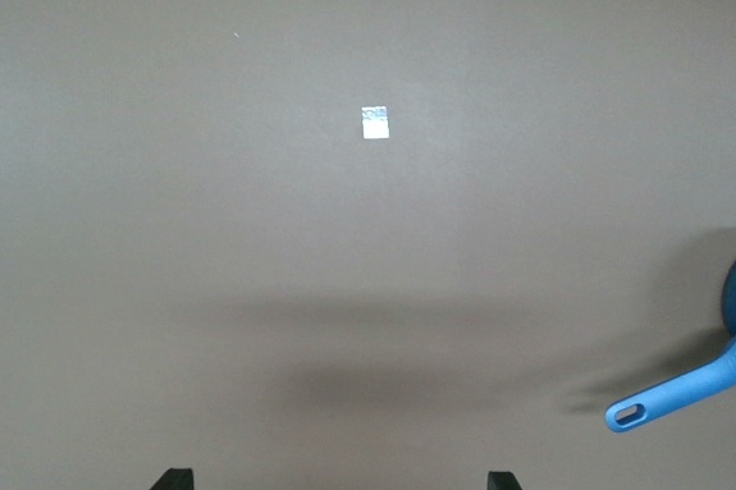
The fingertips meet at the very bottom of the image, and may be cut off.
<question>So is the handle located at 684,398 left of the fingers, or right of them?</question>
<answer>right</answer>
<question>Looking at this photo, what's the depth of the handle located at 684,398 in inches? Just the number.</question>
<answer>17.6</answer>
